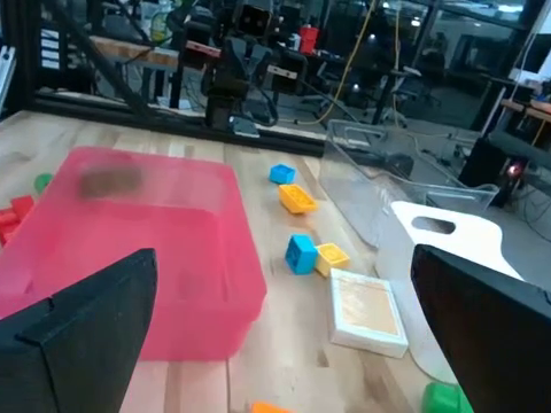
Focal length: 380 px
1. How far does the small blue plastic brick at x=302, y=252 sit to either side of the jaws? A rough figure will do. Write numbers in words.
four centimetres to the right
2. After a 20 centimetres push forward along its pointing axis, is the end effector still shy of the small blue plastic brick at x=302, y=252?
yes
